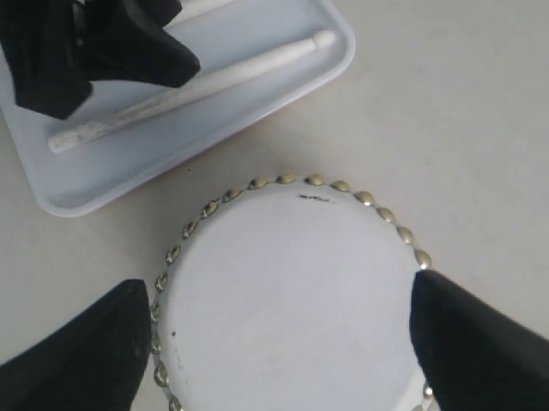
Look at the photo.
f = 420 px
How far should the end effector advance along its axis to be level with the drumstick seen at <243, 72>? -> Around 0.241 metres forward.
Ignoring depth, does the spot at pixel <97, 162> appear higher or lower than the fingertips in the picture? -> The spot at pixel <97, 162> is higher in the picture.
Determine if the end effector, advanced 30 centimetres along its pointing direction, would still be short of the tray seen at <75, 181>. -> No
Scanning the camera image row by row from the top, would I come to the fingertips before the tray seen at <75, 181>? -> No.
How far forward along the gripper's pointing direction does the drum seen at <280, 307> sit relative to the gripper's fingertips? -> 0.041 metres.
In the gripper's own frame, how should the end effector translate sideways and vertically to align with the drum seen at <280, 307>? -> Move 0.002 metres right and 0.030 metres down.
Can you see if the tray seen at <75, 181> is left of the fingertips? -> Yes
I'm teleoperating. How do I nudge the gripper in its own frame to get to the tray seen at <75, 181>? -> Move the gripper 0.146 metres left, 0.032 metres down and 0.197 metres forward.
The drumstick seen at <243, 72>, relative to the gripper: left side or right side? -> Left, I think.
